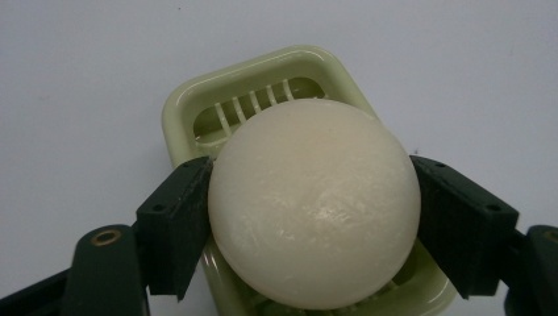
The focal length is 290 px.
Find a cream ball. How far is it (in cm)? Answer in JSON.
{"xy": [315, 192], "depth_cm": 7.3}
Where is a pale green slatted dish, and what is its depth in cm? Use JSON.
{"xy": [299, 73], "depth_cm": 13.9}
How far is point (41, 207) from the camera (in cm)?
13.8
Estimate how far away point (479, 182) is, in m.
0.141
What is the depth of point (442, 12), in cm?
18.6
